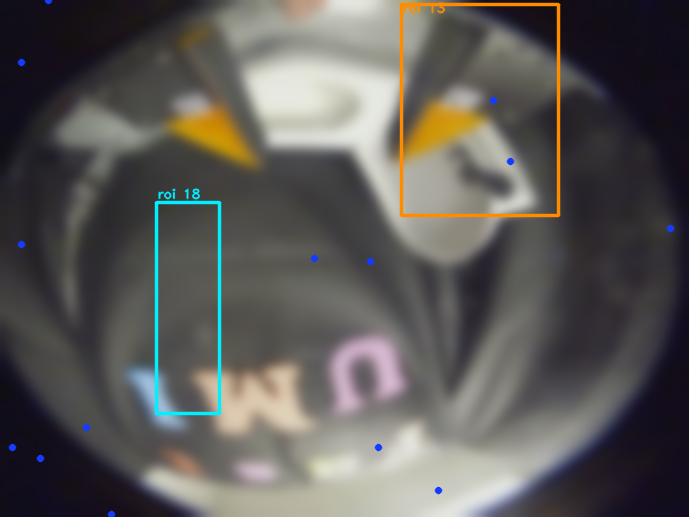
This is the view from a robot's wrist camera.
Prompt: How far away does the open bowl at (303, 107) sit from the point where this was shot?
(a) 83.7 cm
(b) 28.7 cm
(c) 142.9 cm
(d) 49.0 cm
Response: d

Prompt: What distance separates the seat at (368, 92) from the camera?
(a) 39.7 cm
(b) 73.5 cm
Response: a

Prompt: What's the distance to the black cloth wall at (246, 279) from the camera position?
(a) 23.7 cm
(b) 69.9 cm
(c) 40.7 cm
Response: b

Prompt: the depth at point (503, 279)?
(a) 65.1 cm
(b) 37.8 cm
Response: a

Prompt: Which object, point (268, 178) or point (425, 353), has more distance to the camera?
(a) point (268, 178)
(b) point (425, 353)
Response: b

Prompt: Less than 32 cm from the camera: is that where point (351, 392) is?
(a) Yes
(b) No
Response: b

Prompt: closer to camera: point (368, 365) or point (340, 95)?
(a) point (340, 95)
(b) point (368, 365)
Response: a

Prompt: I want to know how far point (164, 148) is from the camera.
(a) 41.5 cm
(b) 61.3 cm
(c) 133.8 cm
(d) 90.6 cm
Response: b

